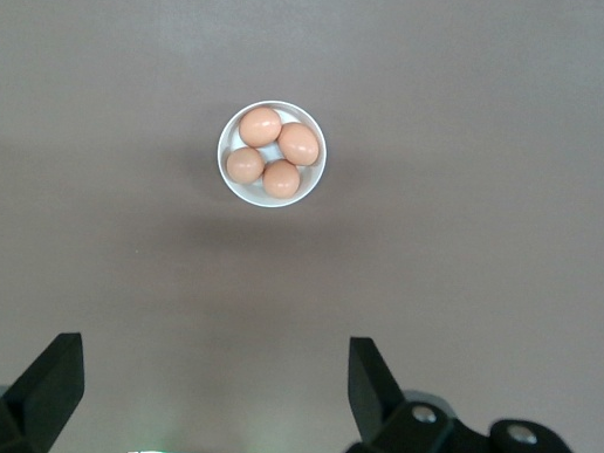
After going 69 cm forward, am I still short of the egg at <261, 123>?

no

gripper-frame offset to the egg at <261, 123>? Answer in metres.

right: 0.027 m, up: 0.083 m and forward: 0.338 m

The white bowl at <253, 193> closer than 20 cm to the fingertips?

no

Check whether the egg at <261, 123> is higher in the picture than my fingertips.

yes

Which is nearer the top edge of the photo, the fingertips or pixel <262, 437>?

the fingertips

